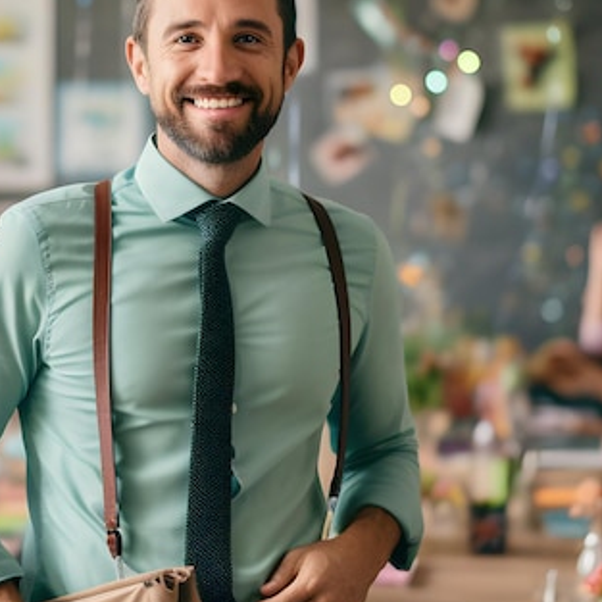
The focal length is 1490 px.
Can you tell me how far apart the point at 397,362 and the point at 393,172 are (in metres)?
3.39

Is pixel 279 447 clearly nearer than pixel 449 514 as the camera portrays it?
Yes

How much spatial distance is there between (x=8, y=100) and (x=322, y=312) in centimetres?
363

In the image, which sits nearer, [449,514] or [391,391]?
[391,391]

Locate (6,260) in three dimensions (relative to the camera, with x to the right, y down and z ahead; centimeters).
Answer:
(-29, -4, 145)

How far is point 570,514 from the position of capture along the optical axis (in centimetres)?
315

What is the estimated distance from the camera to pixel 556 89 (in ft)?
16.5

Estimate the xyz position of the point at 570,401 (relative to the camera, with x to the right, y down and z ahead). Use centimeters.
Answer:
(89, 33, 498)

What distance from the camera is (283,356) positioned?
1.54 metres

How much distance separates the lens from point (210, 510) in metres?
1.47

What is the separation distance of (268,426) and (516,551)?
4.98 feet

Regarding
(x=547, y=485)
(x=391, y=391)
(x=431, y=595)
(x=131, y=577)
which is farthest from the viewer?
(x=547, y=485)

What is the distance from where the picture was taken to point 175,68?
1.46 metres

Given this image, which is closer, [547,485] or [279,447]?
[279,447]

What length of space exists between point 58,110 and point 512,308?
1.66 m

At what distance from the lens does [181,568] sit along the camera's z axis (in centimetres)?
141

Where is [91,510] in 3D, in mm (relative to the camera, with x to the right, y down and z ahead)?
(-207, 207, 1475)

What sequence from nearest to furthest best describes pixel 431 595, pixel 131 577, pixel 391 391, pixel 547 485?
pixel 131 577, pixel 391 391, pixel 431 595, pixel 547 485

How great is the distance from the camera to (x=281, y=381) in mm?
1532

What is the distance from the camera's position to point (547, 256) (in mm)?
5014

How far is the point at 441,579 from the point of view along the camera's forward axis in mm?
2715

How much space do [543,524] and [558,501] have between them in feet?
0.57

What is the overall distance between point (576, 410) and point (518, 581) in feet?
7.63
